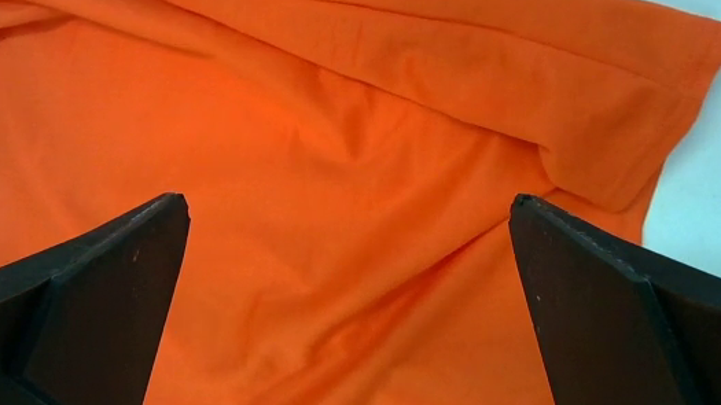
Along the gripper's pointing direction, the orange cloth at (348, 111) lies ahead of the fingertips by 13 cm.
